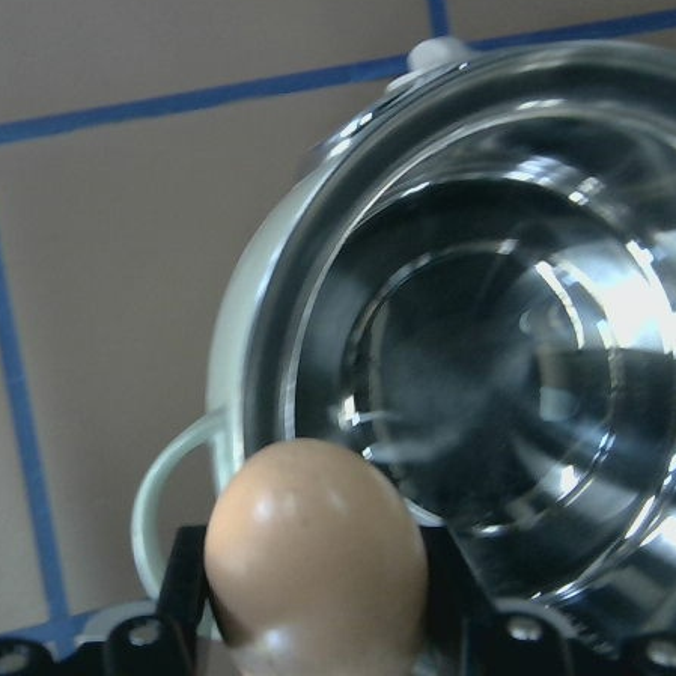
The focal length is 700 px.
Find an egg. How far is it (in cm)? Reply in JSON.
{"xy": [316, 563], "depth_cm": 13.1}
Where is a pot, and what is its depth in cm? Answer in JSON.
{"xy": [484, 300], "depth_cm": 32.1}
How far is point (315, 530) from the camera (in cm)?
13.4
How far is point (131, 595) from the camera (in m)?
0.347
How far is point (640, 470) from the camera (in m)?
0.315
